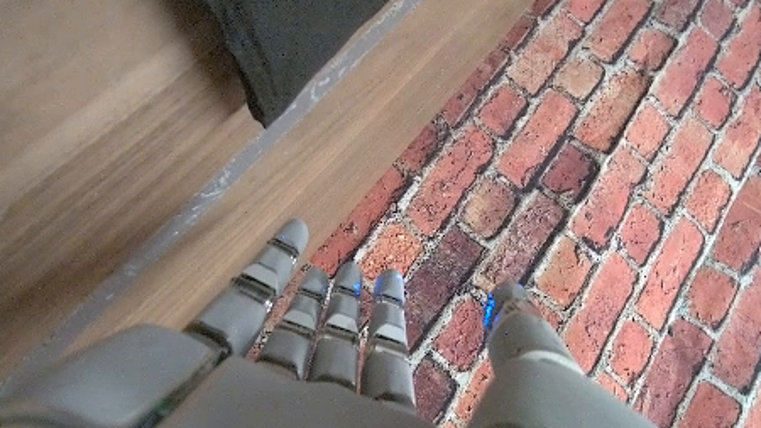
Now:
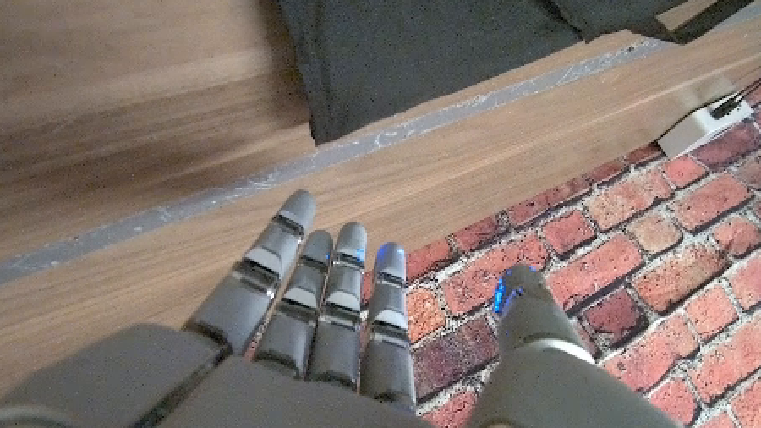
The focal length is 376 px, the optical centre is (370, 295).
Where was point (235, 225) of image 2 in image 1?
[203, 246]
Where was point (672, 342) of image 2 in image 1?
[623, 174]
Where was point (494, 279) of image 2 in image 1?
[452, 187]
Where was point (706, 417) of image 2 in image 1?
[669, 227]
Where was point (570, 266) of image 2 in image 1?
[515, 142]
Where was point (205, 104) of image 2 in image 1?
[135, 132]
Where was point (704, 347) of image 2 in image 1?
[651, 167]
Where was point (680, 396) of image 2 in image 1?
[644, 220]
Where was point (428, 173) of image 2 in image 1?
[366, 107]
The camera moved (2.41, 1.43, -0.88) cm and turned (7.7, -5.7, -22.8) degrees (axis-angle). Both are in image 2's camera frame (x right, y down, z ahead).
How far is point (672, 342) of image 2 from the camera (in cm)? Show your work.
Same point in image 1: (623, 174)
Lens distortion: small, but non-square pixels can throw off triangulation
Estimated depth: about 55.1 cm
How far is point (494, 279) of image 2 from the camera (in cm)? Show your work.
Same point in image 1: (452, 187)
Lens distortion: small, but non-square pixels can throw off triangulation
Estimated depth: about 54.6 cm
